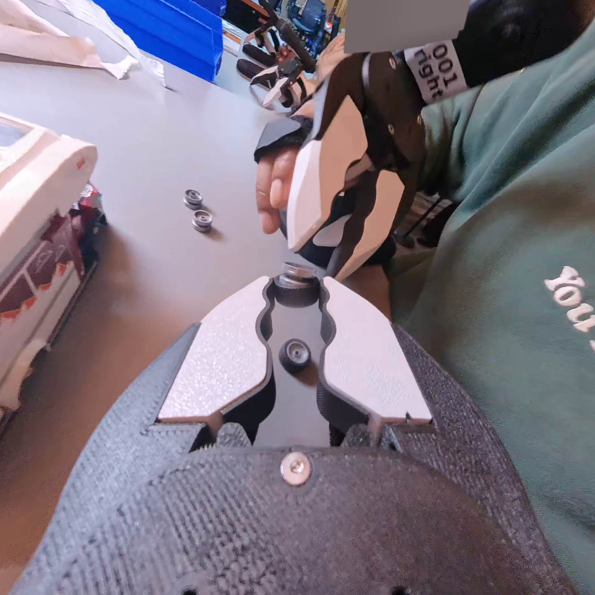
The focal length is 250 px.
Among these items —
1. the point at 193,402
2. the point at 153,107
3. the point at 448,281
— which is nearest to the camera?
the point at 193,402

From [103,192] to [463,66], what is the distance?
27.7 cm

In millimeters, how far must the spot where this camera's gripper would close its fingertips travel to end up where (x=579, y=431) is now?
201

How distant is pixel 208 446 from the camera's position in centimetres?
6.5

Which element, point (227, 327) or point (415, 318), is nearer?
point (227, 327)

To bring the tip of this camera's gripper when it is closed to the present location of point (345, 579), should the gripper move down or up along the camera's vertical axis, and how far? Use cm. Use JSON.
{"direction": "down", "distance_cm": 5.1}

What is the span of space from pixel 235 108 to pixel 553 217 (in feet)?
1.656

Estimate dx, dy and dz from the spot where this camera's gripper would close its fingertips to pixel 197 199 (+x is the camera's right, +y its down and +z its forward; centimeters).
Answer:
(-10.0, -8.9, 10.6)

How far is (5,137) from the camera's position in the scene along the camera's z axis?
4.25 inches

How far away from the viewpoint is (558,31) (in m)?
0.112

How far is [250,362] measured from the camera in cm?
7.8

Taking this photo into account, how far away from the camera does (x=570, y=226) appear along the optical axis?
6.81 inches

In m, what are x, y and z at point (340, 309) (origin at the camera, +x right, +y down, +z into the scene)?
(0.018, 0.005, 0.103)

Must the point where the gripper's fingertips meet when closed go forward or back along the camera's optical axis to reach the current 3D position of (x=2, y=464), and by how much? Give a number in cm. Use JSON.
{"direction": "back", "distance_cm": 3.8}

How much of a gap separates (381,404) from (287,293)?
2.68 inches

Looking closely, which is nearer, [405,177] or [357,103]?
[357,103]

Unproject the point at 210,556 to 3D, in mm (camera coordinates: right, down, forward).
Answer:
(-14, 41, 39)

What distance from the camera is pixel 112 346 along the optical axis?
15.0 centimetres

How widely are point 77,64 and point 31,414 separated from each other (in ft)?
1.409

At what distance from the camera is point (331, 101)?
131 millimetres

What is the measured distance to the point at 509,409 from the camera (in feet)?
0.608

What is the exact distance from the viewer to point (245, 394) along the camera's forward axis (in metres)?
0.068

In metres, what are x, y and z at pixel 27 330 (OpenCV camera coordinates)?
(-0.122, 0.015, 0.113)

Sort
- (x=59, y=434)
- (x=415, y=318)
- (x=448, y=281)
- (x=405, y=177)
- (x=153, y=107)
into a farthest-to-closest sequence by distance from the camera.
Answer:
1. (x=153, y=107)
2. (x=415, y=318)
3. (x=448, y=281)
4. (x=405, y=177)
5. (x=59, y=434)

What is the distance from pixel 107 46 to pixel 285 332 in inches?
21.40

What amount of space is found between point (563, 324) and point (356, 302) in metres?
0.167

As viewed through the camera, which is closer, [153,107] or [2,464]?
[2,464]
